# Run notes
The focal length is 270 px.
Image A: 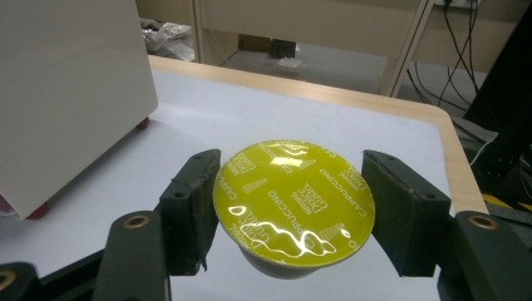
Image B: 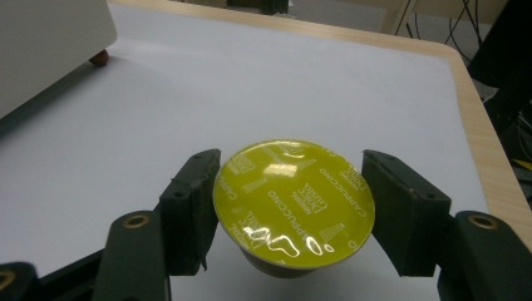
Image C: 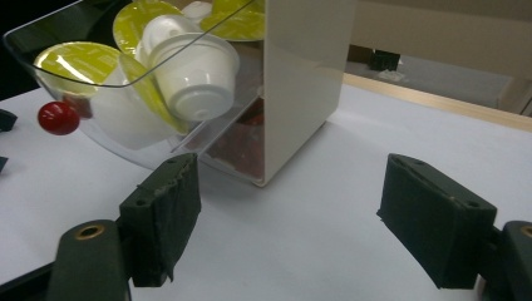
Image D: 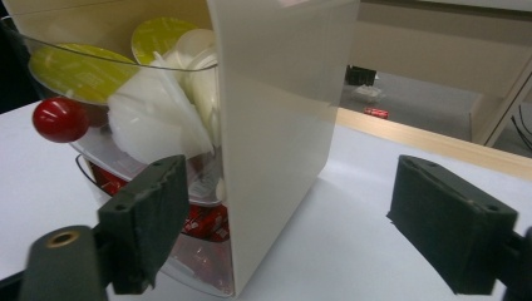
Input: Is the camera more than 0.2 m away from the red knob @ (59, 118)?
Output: No.
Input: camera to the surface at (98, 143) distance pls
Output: 0.11 m.
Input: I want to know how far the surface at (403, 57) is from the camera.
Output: 1.41 m.
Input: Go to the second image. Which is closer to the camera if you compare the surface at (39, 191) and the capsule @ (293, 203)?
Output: The capsule @ (293, 203).
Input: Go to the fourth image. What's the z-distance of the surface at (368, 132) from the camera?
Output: 0.38 m.
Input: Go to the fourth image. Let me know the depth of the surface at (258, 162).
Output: 0.12 m.
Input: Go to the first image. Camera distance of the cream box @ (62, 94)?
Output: 0.18 m.
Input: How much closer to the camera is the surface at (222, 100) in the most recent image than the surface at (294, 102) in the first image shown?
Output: 0.27 m.
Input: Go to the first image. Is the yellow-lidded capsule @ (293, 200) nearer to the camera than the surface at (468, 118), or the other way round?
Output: The yellow-lidded capsule @ (293, 200).
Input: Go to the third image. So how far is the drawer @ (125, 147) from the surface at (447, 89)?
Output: 2.20 m.
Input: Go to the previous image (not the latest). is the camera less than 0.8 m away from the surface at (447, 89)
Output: No.
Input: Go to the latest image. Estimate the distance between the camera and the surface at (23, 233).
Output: 0.22 m.
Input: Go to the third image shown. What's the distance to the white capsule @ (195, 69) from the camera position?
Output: 0.14 m.
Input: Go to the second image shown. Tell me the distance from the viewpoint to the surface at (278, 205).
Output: 0.08 m.
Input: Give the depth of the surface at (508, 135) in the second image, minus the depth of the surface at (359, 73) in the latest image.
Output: -0.81 m.
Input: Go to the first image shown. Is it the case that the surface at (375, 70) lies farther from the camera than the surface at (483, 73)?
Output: Yes.
